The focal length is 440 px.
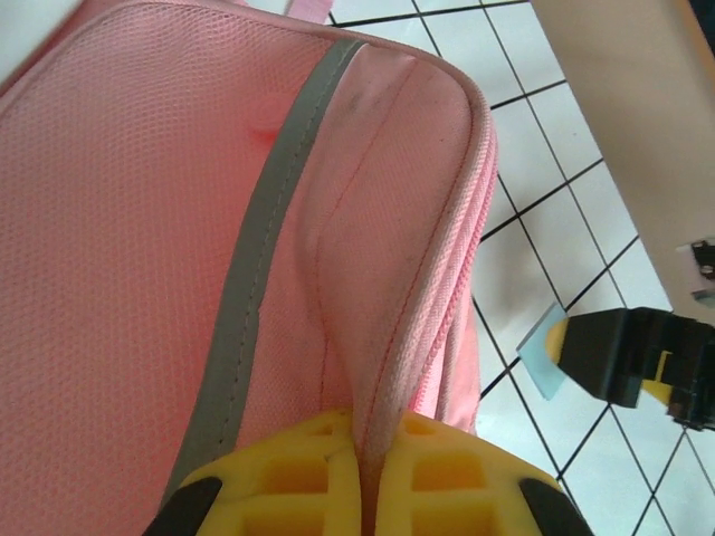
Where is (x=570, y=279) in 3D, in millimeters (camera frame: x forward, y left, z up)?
(427, -209, -9)

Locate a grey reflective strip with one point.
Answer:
(263, 256)

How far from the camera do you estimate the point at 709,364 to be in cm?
26.8

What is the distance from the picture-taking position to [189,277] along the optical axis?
0.472 ft

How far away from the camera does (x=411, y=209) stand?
0.100m

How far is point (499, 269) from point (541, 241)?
0.232 ft

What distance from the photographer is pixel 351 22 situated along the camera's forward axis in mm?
344

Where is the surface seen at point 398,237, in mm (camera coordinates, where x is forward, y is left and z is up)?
(97, -9, 7)

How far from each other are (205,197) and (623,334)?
26.2 cm

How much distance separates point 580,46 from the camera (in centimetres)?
53.0

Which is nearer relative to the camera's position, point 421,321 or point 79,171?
point 421,321

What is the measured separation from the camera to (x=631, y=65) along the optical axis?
0.507m

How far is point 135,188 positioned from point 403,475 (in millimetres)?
131

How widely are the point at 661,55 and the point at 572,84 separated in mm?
93

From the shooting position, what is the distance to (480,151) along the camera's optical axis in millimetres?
98

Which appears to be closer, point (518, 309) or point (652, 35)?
point (518, 309)

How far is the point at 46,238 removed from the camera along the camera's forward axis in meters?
0.138
